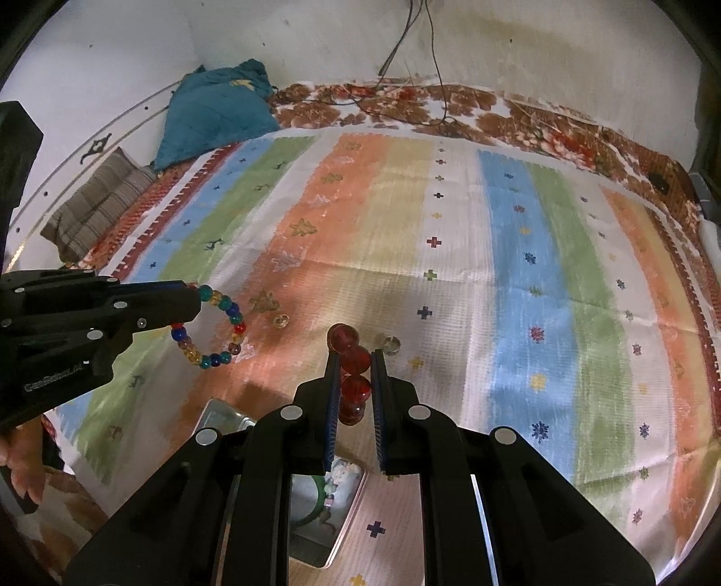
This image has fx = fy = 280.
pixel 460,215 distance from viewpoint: 0.391 m.
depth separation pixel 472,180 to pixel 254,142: 0.182 m.
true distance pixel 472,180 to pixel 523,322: 0.293 m.
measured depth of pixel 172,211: 0.491 m.
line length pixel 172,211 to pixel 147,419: 0.451 m.
